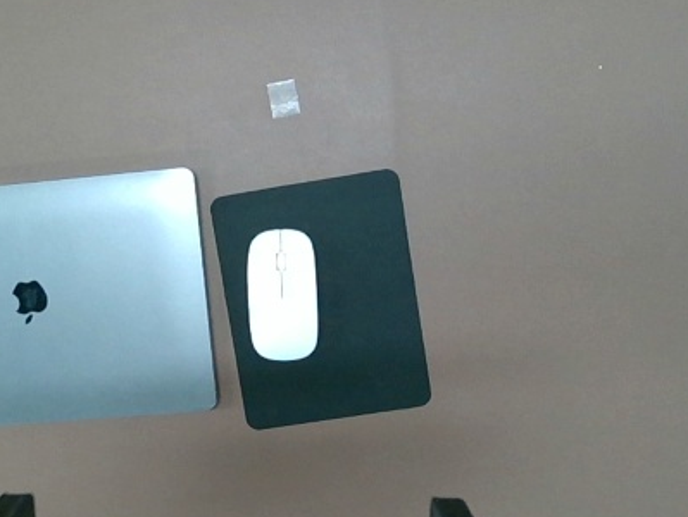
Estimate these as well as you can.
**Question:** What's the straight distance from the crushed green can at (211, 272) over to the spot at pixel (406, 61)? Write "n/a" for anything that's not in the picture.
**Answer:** n/a

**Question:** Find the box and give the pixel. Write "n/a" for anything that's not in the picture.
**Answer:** n/a

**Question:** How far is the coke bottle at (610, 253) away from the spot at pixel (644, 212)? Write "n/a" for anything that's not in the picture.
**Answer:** n/a

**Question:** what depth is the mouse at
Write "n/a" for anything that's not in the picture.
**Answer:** 22.3 inches.

